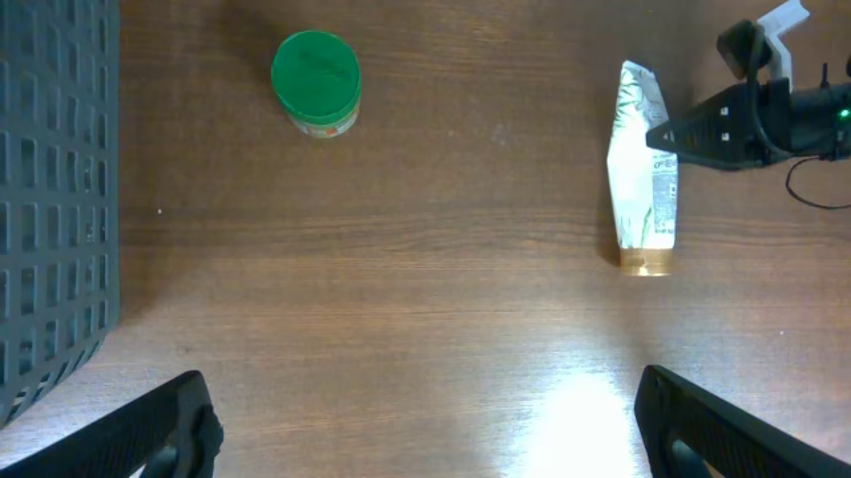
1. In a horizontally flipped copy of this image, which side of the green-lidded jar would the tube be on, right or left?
Left.
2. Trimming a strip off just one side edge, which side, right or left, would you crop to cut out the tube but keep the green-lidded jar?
Right.
